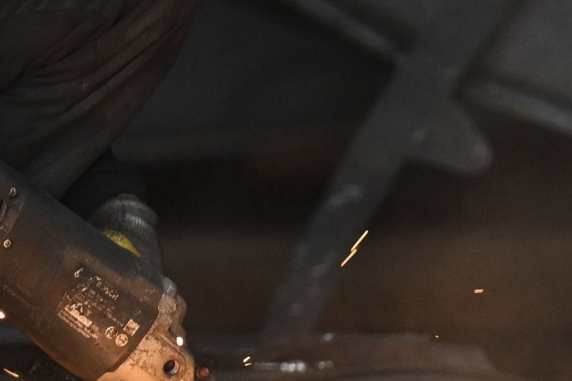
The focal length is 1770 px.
How far are the grinder body @ (x=61, y=282) and the brand label on tool @ (x=96, y=309) from each other? Roughly is fine. Say it as you would aloud. four centimetres
Estimate how far from the lens the grinder body @ (x=61, y=282) is. Roughly is fine. Say it as you would aloud. one hundred fifty-five centimetres
How far from the camera would you say the brand label on tool @ (x=96, y=309) is? Roughly is fine. Say it as you would aloud. one hundred fifty-five centimetres
Let me know the depth of the spot at (x=120, y=34). Roughly is fine. Say it as you would aloud. one hundred seventy-four centimetres
From the viewpoint of this shot, is the spot at (x=133, y=41) under 90 centimetres away? (Y/N) N
What's the depth to the spot at (x=1, y=99)? Roughly is fine. Say it as you would aloud. one hundred seventy-two centimetres
Tell me the distance between the camera and the spot at (x=106, y=300). Roughly is fine. Say it as you would aloud. one hundred fifty-six centimetres
